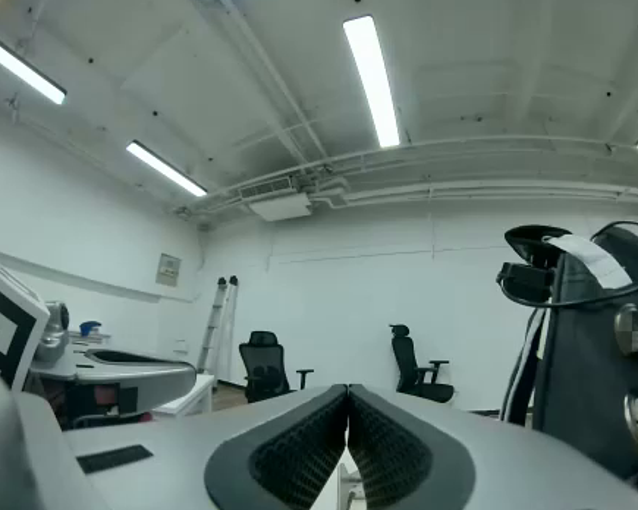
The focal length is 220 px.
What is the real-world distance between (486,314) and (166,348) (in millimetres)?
5132

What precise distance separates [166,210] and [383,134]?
13.320 ft

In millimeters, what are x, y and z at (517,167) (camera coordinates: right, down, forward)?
(2755, -1325, 2330)

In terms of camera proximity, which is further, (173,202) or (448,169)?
(173,202)

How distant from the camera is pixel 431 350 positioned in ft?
7.543

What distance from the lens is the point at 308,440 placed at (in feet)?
0.231

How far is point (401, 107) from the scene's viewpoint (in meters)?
2.509

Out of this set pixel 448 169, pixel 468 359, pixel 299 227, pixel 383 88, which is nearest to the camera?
pixel 383 88

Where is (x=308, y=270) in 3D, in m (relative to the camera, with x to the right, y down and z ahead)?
(-0.156, 0.230, 3.315)

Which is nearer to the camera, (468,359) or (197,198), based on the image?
(468,359)

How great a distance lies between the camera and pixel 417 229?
2.883 metres

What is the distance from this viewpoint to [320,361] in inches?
109.20

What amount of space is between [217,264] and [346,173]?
2.899m

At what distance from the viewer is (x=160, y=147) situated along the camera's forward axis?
2895mm

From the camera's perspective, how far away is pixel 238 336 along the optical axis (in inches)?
134.05

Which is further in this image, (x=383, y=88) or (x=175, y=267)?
(x=175, y=267)

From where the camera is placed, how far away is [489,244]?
2.429m

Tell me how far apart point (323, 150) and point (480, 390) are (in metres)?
3.685

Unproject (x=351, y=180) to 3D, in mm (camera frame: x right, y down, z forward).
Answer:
(456, -1093, 3159)

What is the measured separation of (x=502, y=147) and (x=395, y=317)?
2.752 metres

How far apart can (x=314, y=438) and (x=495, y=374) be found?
305.8 cm

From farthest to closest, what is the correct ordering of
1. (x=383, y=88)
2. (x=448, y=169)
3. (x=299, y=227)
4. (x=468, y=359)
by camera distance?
(x=299, y=227) > (x=448, y=169) > (x=468, y=359) > (x=383, y=88)

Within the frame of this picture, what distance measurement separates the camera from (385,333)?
2.586 meters
